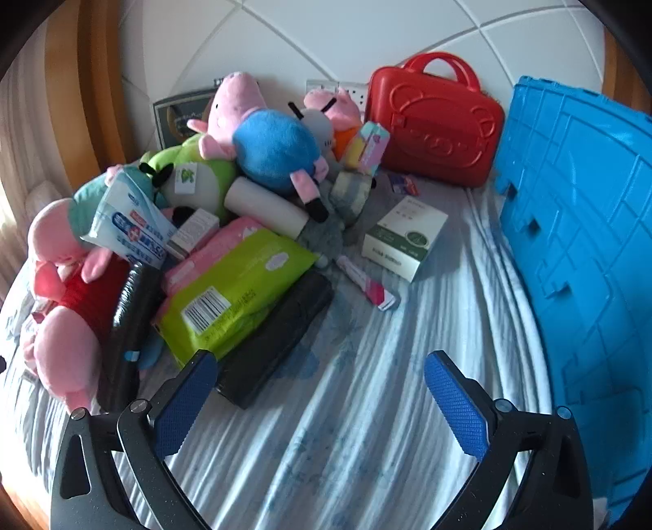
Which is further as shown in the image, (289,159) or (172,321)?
(289,159)

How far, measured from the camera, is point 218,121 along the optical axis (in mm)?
256

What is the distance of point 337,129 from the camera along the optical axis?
14.61 inches

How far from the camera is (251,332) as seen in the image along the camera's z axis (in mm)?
213

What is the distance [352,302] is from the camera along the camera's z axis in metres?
0.27

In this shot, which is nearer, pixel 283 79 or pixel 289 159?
pixel 289 159

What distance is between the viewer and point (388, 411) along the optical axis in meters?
0.19

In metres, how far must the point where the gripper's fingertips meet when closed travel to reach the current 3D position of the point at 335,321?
0.12

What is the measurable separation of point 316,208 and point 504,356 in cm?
26.9

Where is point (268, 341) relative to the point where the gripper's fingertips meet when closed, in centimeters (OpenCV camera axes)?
(-4.6, 1.8, 7.8)

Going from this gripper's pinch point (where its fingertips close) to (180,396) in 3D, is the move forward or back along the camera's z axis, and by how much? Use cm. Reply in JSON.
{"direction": "back", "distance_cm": 5.7}

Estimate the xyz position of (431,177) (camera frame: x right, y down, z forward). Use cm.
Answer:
(23.9, -21.9, 47.6)

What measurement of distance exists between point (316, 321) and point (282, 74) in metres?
0.61

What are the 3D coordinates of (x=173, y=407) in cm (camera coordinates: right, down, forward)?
(-5.0, 4.3, 6.6)

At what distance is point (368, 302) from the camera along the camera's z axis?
0.879 feet

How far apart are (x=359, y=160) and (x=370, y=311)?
0.21 meters

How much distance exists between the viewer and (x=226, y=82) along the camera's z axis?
0.756ft

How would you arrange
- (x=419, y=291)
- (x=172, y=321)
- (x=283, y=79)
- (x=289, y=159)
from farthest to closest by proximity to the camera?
1. (x=283, y=79)
2. (x=419, y=291)
3. (x=289, y=159)
4. (x=172, y=321)

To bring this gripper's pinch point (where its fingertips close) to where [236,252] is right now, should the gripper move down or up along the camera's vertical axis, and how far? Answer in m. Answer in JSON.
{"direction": "up", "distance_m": 0.062}

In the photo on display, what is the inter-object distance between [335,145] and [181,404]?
408mm

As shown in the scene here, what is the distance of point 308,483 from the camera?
14.8 cm

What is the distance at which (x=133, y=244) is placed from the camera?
18.1 cm

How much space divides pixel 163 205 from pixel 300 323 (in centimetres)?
20.5

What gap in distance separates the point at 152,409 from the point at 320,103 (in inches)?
18.33

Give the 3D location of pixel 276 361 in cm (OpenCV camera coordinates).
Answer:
(-3.8, 7.1, 20.5)

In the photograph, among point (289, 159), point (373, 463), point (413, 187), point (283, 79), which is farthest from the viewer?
point (283, 79)

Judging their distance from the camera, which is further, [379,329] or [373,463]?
[379,329]
